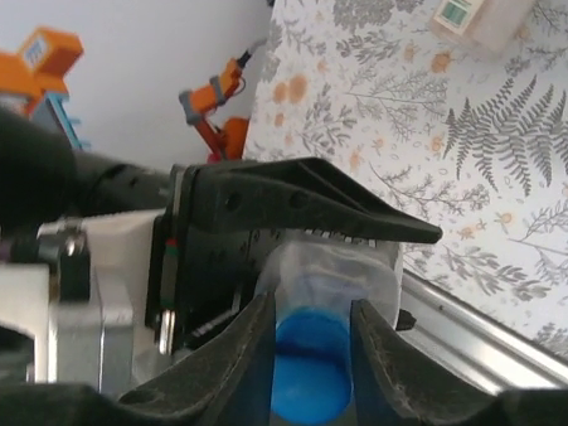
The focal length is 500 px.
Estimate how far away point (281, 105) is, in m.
0.703
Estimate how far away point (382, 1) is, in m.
0.556
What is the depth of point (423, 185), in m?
0.511
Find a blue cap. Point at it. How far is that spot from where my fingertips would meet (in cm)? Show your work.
Where the fingertips would meet: pixel (312, 306), depth ≈ 14.9 cm
Blue cap: pixel (311, 388), depth ≈ 14.6 cm
Ahead = object depth − fingertip depth = 14.6 − 14.9 = -0.3 cm
Right of the fingertips ≈ 0.0 cm
Down from the fingertips ≈ 2.4 cm
Straight-line distance = √(ahead² + right² + down²) = √((-0.3)² + 0.0² + 2.4²) = 2.4 cm
